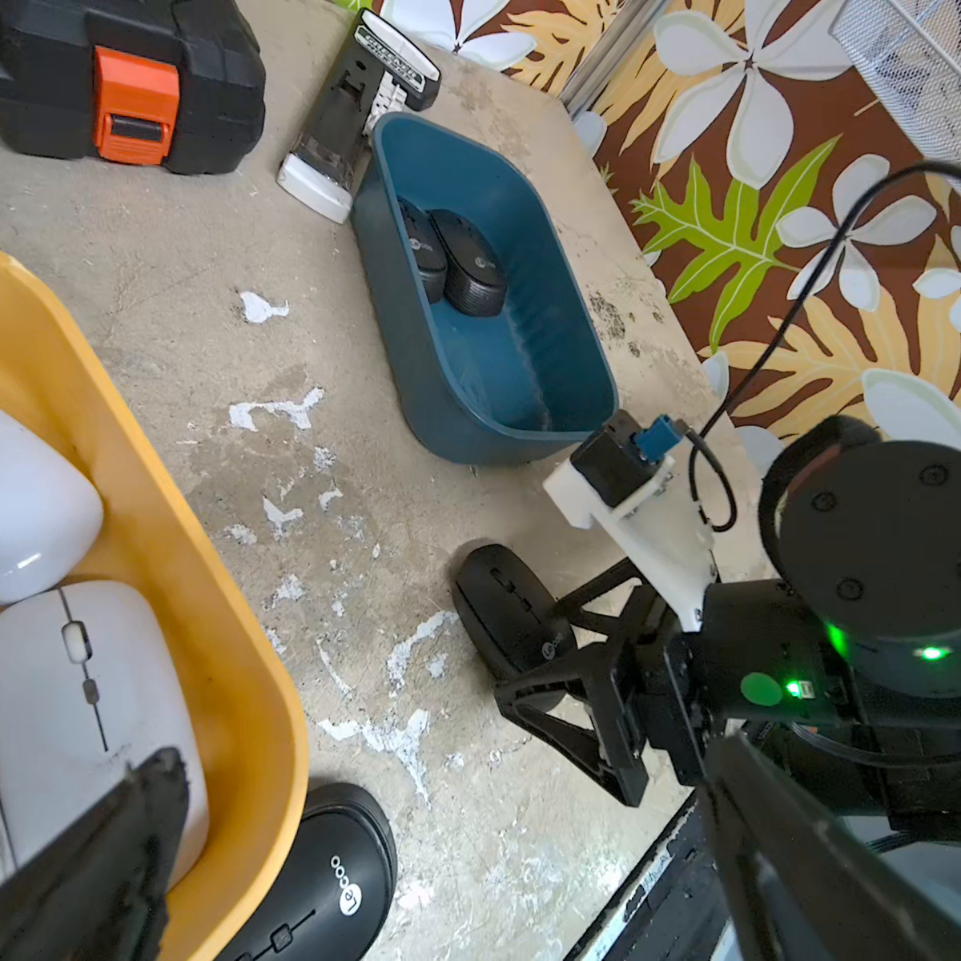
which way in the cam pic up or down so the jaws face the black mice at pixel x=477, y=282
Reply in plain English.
Up in the wrist-cam view.
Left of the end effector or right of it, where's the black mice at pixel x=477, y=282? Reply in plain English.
The black mice at pixel x=477, y=282? right.
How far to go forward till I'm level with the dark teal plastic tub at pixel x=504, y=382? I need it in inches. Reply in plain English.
Still 14.0 in.
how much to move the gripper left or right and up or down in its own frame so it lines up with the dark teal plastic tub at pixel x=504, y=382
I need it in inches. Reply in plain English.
Move 1.4 in to the right and 1.9 in down.
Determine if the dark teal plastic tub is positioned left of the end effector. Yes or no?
No
